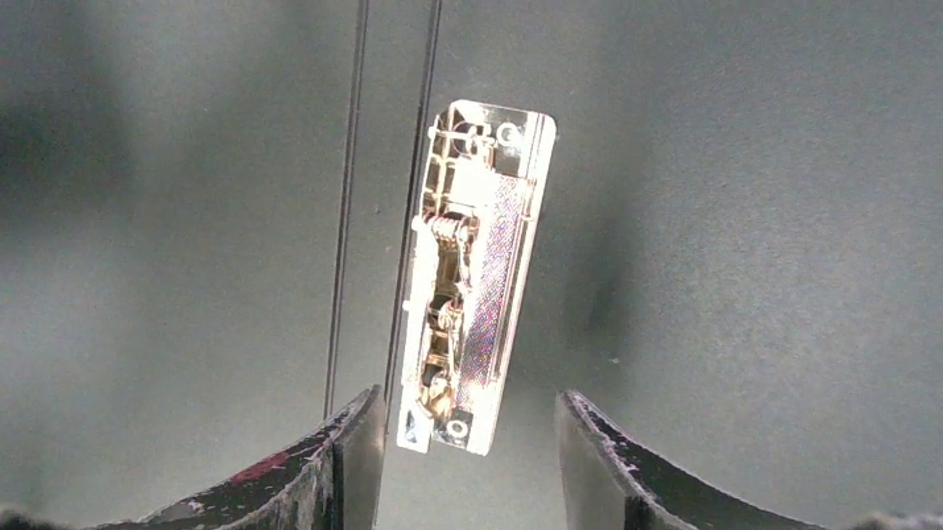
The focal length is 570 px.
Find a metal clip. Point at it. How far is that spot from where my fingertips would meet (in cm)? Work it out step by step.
Where the fingertips would meet: at (469, 399), depth ~ 14.9 cm
Metal clip: at (474, 223), depth ~ 15.7 cm
Ahead = object depth - fingertip depth = 15.7 - 14.9 = 0.8 cm
Right of the fingertips ~ 0.1 cm
Down from the fingertips ~ -4.7 cm
Distance = sqrt(ahead**2 + right**2 + down**2) = sqrt(0.8**2 + 0.1**2 + (-4.7)**2) = 4.8 cm
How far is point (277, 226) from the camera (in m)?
0.171
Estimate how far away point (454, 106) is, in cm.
15.0
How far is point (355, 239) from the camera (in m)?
0.167
